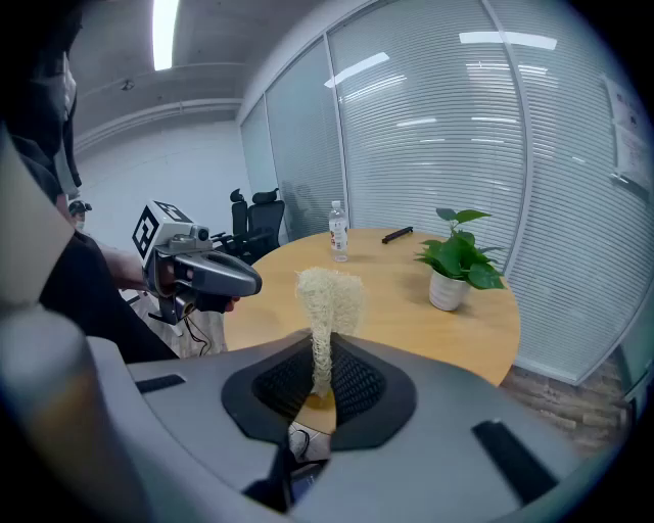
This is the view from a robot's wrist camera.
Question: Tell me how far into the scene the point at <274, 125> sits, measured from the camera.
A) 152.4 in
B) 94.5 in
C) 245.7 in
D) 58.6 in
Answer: D

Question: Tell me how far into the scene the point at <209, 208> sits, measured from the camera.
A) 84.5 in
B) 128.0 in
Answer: A

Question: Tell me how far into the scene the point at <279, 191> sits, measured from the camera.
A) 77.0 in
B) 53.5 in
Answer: A

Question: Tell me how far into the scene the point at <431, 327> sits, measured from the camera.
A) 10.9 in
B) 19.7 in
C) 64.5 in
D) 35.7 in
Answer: A

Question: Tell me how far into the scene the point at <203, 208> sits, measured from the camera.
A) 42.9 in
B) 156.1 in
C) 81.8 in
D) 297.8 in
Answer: C

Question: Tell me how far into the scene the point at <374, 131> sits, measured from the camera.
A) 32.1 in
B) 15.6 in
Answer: A

